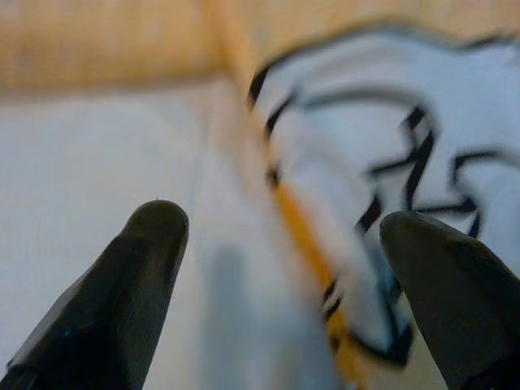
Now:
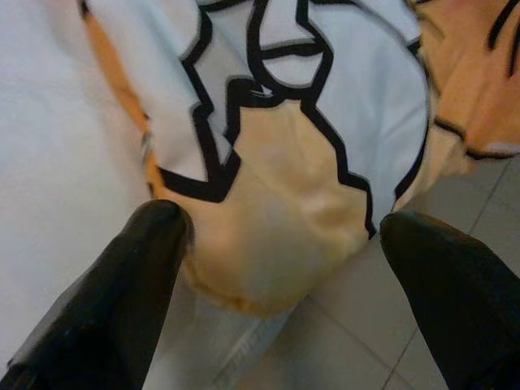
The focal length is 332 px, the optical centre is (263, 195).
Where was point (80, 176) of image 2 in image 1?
[281, 316]
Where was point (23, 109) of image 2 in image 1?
[240, 259]
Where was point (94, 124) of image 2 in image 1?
[291, 274]
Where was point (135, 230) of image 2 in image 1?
on the gripper
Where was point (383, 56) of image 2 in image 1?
out of view
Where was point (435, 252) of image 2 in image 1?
on the gripper
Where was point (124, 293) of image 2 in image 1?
on the gripper
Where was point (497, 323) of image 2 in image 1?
on the gripper
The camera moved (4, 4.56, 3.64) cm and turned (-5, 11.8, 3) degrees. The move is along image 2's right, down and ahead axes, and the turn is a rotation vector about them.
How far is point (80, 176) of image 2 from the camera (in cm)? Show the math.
Same point in image 1: (281, 316)
Lens distortion: small
Without the rotation = (281, 316) rotated by (5, -11.8, -3) degrees = (218, 286)
Disparity in x = 218 − 80 = 138 px
Pixels from centre = 218 − 263 = -45 px
Depth = (focal length × move right − pixels from centre × move ahead) ÷ disparity = (332 × 4 − (-45) × 3.64) ÷ 138 = (1328 − (-163.8)) ÷ 138 = 1491.8 ÷ 138 = 10.8 cm
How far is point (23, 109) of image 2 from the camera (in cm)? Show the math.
Same point in image 1: (240, 259)
Lens distortion: small
Without the rotation = (240, 259) rotated by (5, -11.8, -3) degrees = (173, 234)
Disparity in x = 173 − 23 = 150 px
Pixels from centre = 173 − 263 = -90 px
Depth = (focal length × move right − pixels from centre × move ahead) ÷ disparity = (332 × 4 − (-90) × 3.64) ÷ 150 = (1328 − (-327.6)) ÷ 150 = 1655.6 ÷ 150 = 11.0 cm
